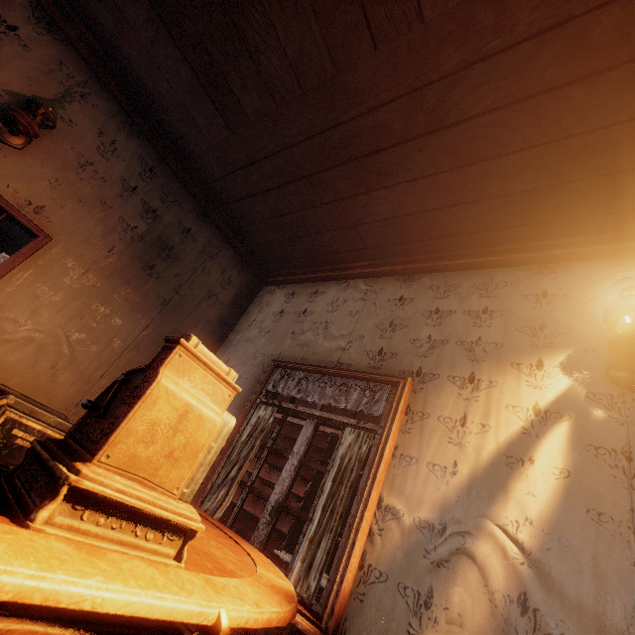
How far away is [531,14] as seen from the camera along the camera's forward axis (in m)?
1.79

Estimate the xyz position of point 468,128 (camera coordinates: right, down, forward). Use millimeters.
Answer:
(1114, -1392, 2338)

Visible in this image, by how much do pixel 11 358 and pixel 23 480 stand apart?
254 cm

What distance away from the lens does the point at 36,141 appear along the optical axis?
9.21 ft

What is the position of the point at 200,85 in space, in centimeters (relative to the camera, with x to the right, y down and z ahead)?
(-109, -217, 297)

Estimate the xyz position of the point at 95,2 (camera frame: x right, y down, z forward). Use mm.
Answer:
(-1945, -2763, 2785)

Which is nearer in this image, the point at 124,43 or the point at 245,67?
the point at 245,67

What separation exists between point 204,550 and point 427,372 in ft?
6.15

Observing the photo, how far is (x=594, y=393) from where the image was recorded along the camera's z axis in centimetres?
190

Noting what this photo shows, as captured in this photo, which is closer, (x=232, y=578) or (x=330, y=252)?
(x=232, y=578)

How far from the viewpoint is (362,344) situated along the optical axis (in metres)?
3.07

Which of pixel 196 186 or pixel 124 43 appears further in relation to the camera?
pixel 196 186

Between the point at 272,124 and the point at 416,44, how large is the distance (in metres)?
1.38

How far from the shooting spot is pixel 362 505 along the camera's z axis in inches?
79.5

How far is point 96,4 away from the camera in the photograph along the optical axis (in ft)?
9.17

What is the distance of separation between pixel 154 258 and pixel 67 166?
109 centimetres

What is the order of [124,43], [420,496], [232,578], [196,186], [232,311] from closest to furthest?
[232,578] < [420,496] < [124,43] < [196,186] < [232,311]

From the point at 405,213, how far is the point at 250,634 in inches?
123

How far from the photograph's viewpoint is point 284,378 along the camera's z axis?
3174mm

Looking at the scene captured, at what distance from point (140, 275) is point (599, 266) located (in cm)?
425

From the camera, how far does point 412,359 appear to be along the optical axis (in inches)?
106

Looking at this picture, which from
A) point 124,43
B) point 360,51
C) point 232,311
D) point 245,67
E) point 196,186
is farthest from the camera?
point 232,311

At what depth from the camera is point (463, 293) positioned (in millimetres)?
2900
